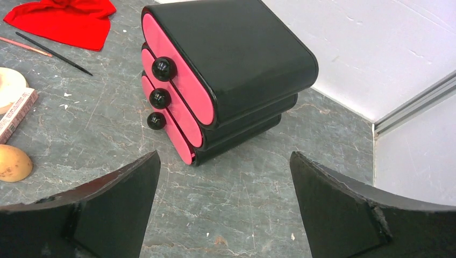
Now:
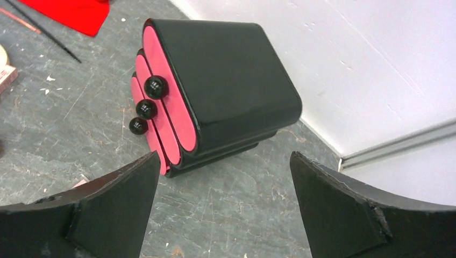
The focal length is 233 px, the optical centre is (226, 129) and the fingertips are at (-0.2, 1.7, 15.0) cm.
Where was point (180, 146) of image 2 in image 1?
[199, 124]
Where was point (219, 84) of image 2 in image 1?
[226, 52]
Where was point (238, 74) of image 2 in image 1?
[243, 41]
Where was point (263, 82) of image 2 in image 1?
[270, 45]
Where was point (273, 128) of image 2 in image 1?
[292, 91]
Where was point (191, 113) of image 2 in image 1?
[203, 82]
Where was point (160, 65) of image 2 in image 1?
[163, 47]
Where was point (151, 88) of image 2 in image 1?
[159, 70]
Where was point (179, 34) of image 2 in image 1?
[177, 14]
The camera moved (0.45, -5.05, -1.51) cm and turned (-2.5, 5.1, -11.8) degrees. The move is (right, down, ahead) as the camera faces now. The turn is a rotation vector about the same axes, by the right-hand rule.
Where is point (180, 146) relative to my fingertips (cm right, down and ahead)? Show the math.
Match in image 1: (199, 124)
Lens distortion: small
With the camera's turn undone = (199, 124) rotated by (2.5, -5.1, 11.8) degrees = (180, 106)
Disparity in y = 106 - 146 = -40 px
Pixels from centre = 106 - 129 = -23 px
Depth = (focal length * move down - pixels from centre * move ahead) / disparity = (233 * (-5.05) - (-23) * (-1.51)) / (-40) = (-1176.65 - 34.73) / (-40) = -1211.38 / (-40) = 30.3 cm
Right of the camera: about -6.1 cm
Down from the camera: about 2.1 cm
From the fingertips = (right, down, depth) - fingertips = (-6.1, 2.1, 30.3) - (-0.2, 1.7, 15.0) = (-5.9, 0.4, 15.3) cm
Would the fingertips close on that exact spot? no
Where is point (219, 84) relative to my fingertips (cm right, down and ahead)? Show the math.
Match in image 1: (226, 52)
Lens distortion: small
With the camera's turn undone = (226, 52) rotated by (2.5, -5.1, 11.8) degrees = (222, 40)
Disparity in y = 40 - 84 = -44 px
Pixels from centre = 40 - 129 = -89 px
Depth = (focal length * move down - pixels from centre * move ahead) / disparity = (233 * (-5.05) - (-89) * (-1.51)) / (-44) = (-1176.65 - 134.39) / (-44) = -1311.04 / (-44) = 29.8 cm
Right of the camera = (x - centre x) * depth / focal length = (219 - 226) * 29.8 / 233 = -0.9 cm
Down from the camera = (y - centre y) * depth / focal length = (84 - 129) * 29.8 / 233 = -5.8 cm
From the fingertips = (right, down, depth) - fingertips = (-0.9, -5.8, 29.8) - (-0.2, 1.7, 15.0) = (-0.7, -7.5, 14.8) cm
Would the fingertips close on that exact spot? no
